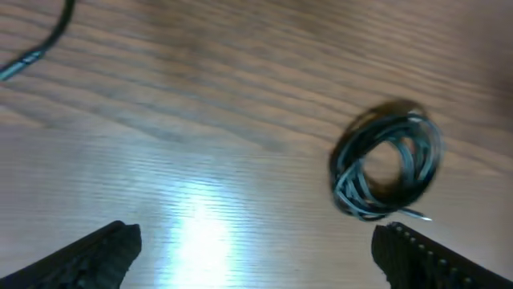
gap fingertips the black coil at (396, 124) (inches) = 7.4
